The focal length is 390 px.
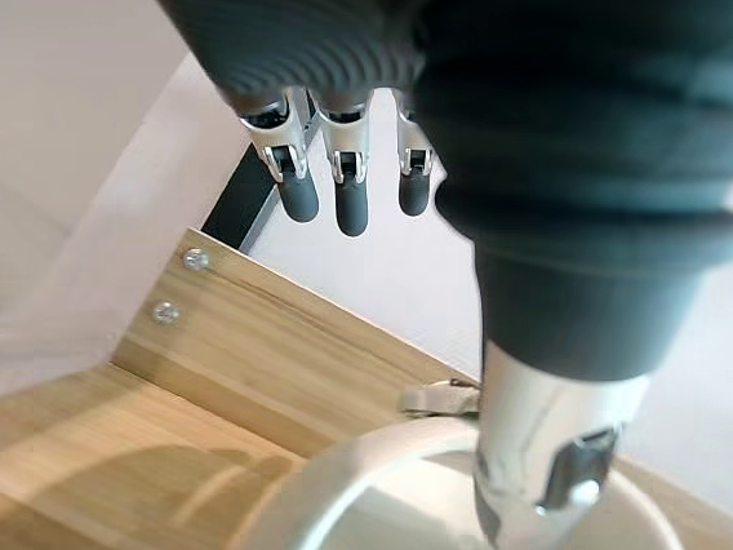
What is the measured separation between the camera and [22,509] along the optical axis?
0.205ft

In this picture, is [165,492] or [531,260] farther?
[165,492]

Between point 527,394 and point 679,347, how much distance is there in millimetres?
259

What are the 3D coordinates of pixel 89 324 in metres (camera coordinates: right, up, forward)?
(-0.127, -0.023, 0.182)

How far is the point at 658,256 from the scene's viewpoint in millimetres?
48

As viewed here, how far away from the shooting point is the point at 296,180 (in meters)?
0.145

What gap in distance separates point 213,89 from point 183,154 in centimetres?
4.2

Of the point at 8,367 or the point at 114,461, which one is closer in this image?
the point at 114,461

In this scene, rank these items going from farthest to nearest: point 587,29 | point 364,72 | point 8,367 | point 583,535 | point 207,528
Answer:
1. point 8,367
2. point 583,535
3. point 207,528
4. point 364,72
5. point 587,29

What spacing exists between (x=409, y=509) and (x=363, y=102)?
0.484ft

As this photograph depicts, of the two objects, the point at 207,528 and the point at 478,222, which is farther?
the point at 207,528

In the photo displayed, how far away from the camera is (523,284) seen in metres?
0.055

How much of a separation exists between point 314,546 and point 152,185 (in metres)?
0.189

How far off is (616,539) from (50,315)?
0.830 ft

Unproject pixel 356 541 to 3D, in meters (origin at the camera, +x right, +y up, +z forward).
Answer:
(-0.004, -0.106, 0.154)

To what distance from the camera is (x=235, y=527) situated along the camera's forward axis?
10.8cm

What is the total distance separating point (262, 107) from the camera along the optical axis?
0.345 feet

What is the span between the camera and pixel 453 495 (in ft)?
0.500

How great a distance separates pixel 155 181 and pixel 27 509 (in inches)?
6.99

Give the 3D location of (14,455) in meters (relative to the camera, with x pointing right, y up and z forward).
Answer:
(-0.061, -0.031, 0.068)

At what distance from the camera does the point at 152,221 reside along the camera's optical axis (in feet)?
0.649

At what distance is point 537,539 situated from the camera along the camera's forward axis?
2.94 inches

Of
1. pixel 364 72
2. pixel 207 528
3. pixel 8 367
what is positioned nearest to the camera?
pixel 364 72
